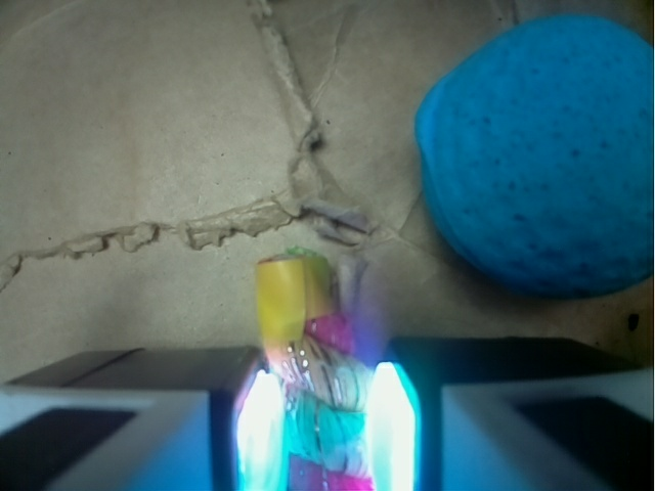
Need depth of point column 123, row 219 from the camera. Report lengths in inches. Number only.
2.6
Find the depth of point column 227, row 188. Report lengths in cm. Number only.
6.8
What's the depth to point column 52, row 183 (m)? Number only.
0.068
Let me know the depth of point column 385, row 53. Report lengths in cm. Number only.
6.8
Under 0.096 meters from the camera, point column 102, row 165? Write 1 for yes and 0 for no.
1
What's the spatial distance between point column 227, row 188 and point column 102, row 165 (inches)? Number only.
1.1
